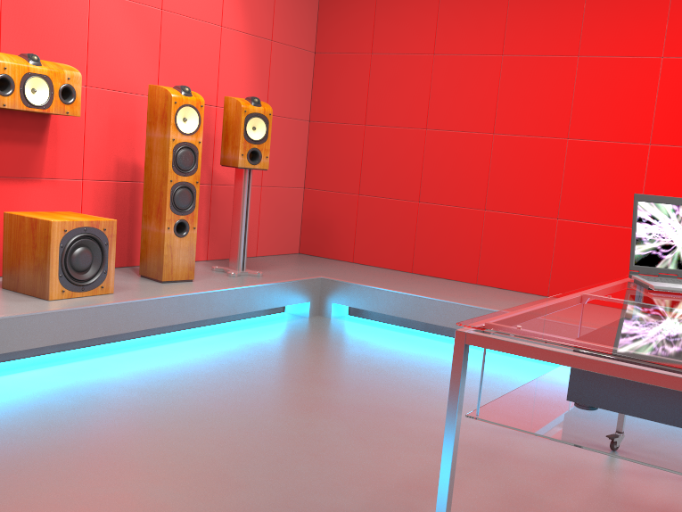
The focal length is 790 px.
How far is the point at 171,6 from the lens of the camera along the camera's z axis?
4741mm

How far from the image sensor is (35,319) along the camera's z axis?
3.34m

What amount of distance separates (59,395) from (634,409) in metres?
2.22

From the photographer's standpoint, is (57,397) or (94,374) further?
(94,374)

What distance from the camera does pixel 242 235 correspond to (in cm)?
477

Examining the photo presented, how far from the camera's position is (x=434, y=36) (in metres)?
5.36

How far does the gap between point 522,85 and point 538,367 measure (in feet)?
6.19

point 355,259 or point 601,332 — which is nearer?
point 601,332

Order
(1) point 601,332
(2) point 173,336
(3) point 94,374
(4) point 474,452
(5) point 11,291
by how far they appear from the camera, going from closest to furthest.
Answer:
1. (1) point 601,332
2. (4) point 474,452
3. (3) point 94,374
4. (5) point 11,291
5. (2) point 173,336

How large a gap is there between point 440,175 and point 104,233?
8.00 ft

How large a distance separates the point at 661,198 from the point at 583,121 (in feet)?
7.62

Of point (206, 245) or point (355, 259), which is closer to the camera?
point (206, 245)

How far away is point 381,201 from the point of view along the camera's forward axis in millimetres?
5659

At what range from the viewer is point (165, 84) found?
4780 mm

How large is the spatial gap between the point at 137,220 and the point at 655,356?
12.4ft

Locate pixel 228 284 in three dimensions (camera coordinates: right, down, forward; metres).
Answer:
(-0.62, 0.16, 4.42)

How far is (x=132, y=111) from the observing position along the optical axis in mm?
4607

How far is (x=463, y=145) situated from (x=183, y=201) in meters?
1.98

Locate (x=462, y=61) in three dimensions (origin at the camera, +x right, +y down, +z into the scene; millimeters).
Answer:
(805, -1284, 5251)

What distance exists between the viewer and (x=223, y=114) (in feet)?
15.7

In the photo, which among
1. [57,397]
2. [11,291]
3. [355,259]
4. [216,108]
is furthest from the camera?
[355,259]

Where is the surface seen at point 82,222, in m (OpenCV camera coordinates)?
(-1.18, -0.15, 3.68)

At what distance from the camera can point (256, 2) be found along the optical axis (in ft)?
17.5
